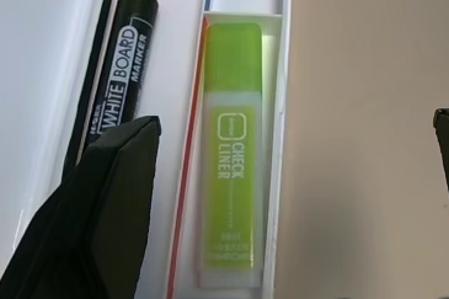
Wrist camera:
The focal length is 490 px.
Question: Tell me if the light green highlighter would slide into a 1 cm opening without touching the sides. Format: JSON
Answer: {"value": false}

Question: Before I go further, how long is the light green highlighter in cm? No need to be exact. Format: JSON
Answer: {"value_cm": 11}

